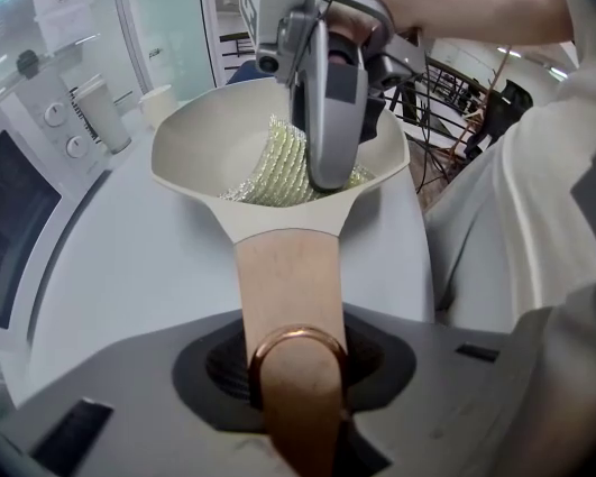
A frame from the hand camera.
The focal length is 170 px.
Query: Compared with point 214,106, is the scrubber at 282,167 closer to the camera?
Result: yes
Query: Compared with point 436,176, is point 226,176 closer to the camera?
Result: yes
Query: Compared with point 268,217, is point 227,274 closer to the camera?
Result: no
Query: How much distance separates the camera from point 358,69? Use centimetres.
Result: 6.0 cm
